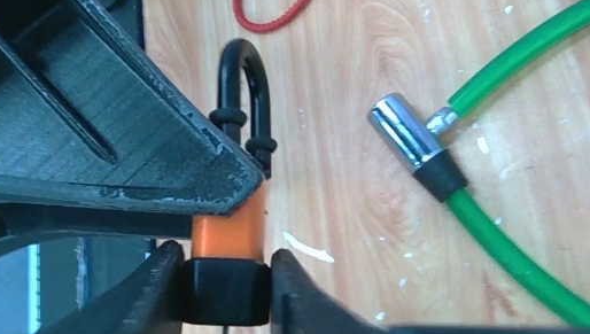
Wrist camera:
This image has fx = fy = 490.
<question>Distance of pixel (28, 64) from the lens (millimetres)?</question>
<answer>Depth: 118 millimetres.</answer>
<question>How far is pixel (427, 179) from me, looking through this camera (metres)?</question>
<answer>Roughly 0.245 metres.</answer>
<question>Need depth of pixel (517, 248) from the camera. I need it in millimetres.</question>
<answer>Depth: 230 millimetres.</answer>
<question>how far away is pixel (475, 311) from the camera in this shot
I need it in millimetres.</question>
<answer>Close to 240 millimetres.</answer>
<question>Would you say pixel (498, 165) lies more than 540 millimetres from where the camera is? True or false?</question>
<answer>false</answer>
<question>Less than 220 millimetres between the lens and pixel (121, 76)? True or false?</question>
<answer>true</answer>
